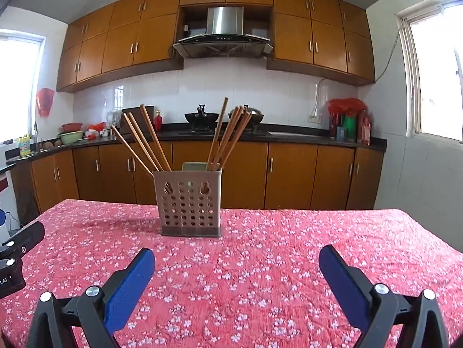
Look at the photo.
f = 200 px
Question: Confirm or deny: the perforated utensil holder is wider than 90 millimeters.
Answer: Yes.

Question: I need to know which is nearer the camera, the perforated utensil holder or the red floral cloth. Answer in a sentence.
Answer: Out of the perforated utensil holder and the red floral cloth, closest to the camera is the red floral cloth.

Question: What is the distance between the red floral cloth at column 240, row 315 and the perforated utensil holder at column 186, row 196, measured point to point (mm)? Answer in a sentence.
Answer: In the real scene, the red floral cloth at column 240, row 315 and the perforated utensil holder at column 186, row 196 are separated by 239 millimeters, point to point.

